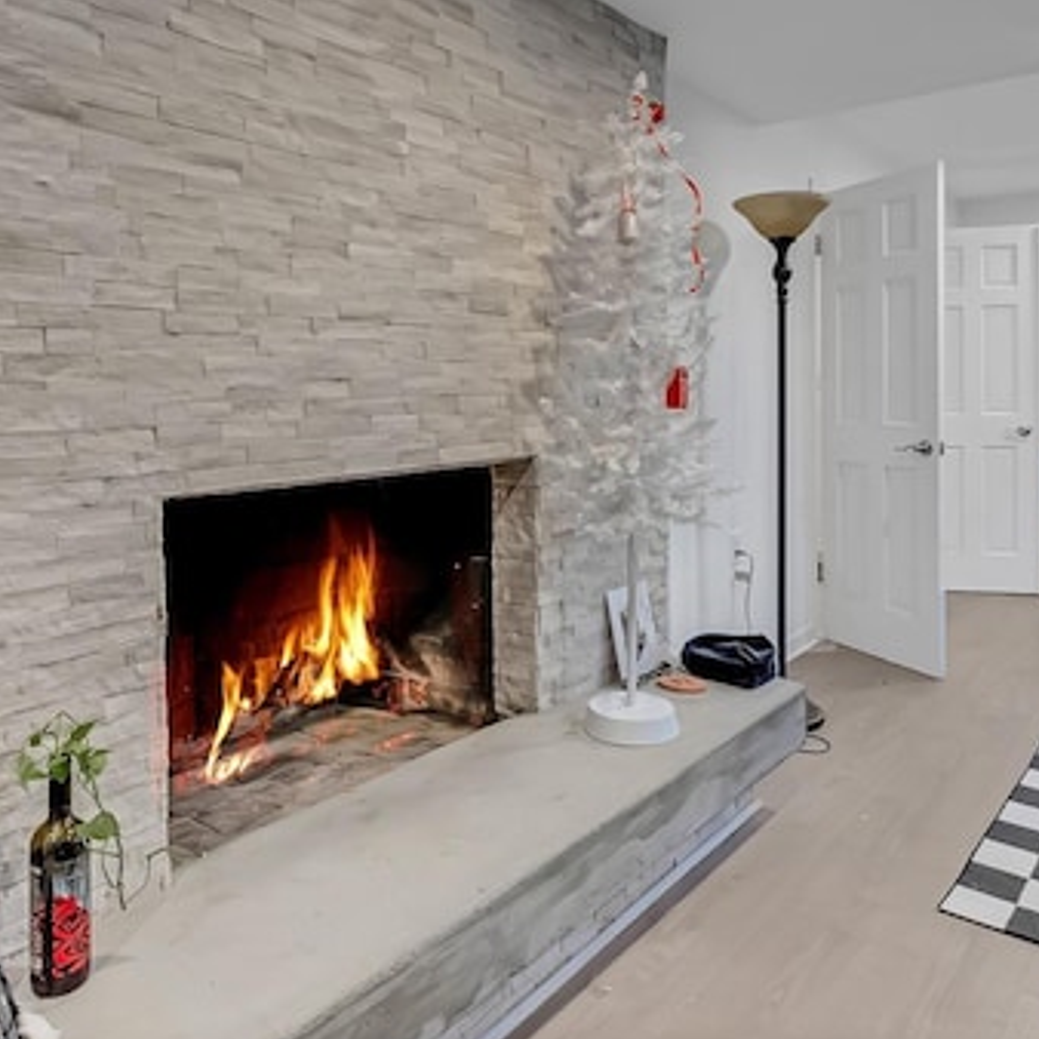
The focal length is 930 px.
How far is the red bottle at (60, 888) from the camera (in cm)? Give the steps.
Edges: (60, 778), (58, 997)
Actual size ≈ 31.7 cm
Size in the image = √((60 - 58)² + (997 - 778)²) = 219 px
Distance = focal length × actual size / size in the image = 930 × 31.7 / 219 = 134.6 cm
